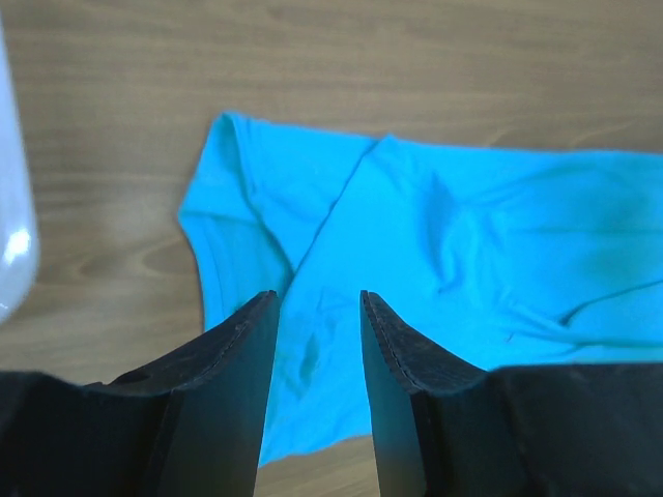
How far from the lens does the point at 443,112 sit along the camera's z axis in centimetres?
34.4

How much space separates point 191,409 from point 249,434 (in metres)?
0.04

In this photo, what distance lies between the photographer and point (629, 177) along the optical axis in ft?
1.41

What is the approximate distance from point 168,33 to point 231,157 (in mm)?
90

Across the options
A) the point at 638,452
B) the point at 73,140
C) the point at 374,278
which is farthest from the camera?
the point at 374,278

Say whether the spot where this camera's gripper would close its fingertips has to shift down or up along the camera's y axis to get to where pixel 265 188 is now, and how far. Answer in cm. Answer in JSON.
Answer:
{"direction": "up", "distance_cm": 6.1}

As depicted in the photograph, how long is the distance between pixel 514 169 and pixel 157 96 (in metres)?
0.30

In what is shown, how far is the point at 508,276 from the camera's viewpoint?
364mm

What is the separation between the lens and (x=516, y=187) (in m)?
0.37

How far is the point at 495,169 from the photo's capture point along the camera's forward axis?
0.36 metres

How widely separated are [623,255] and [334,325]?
341 millimetres

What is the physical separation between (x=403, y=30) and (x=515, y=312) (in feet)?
0.83

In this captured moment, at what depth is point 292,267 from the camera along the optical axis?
28.5 centimetres

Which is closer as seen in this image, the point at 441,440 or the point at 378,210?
the point at 441,440

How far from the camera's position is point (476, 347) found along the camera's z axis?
0.34 metres

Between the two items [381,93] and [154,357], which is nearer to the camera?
[154,357]

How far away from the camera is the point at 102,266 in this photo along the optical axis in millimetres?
250

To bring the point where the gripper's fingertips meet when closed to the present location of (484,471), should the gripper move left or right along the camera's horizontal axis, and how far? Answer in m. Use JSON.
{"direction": "right", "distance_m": 0.020}

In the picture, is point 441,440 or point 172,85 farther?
point 172,85

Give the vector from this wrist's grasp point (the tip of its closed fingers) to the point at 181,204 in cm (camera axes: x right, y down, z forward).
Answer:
(-9.3, -4.8, 11.1)

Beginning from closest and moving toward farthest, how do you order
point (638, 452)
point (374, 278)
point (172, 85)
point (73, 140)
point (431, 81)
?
point (638, 452) → point (73, 140) → point (172, 85) → point (374, 278) → point (431, 81)

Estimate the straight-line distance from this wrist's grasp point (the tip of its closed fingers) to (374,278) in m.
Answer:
0.17

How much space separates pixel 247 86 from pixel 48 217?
15.2 centimetres

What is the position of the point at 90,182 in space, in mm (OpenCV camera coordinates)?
(-150, -44, 247)

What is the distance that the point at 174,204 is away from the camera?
0.27 m

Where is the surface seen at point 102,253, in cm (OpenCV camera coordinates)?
(-14.4, -0.1, 25.0)

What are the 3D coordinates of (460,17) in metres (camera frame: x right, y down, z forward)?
(0.110, -0.207, 0.350)
